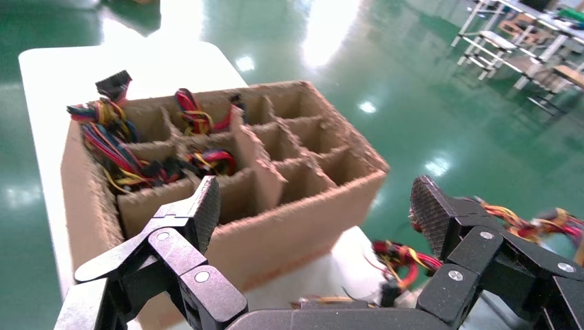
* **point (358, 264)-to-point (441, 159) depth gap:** 148 cm
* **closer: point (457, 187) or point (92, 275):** point (92, 275)
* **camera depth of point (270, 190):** 39 cm
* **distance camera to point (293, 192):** 50 cm
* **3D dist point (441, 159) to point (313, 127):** 183 cm
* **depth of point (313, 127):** 56 cm
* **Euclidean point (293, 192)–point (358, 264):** 23 cm
